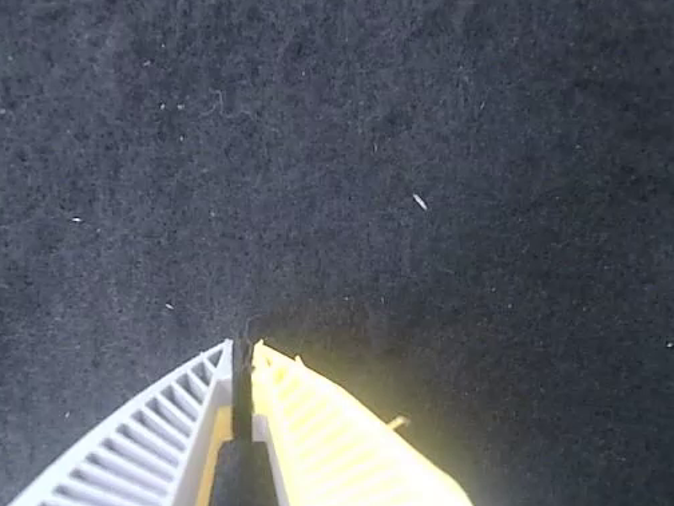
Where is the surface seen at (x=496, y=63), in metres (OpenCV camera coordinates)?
(0.036, -0.043, 0.141)

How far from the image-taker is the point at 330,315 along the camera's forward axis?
0.443 feet

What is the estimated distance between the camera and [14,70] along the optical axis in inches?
5.48

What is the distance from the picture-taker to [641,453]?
13.4 cm

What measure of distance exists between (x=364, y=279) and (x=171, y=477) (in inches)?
2.54

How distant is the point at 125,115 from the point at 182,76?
0.016m

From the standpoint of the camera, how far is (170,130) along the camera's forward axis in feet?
0.454

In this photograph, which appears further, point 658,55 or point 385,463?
point 658,55

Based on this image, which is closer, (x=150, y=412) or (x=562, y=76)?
(x=150, y=412)

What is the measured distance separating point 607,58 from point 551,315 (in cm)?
5.9

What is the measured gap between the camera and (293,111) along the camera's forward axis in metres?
0.139

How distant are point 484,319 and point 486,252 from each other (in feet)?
0.048

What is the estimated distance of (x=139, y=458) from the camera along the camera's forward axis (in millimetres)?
88

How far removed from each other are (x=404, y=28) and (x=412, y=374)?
7.8 cm

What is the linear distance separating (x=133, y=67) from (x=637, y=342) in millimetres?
128

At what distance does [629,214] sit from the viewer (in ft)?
0.454

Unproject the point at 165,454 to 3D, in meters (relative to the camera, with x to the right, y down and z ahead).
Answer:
(-0.026, 0.030, 0.090)

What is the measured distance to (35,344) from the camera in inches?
5.25

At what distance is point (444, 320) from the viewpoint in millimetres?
135

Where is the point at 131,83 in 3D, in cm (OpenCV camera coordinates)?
(-4.8, -3.9, 13.9)
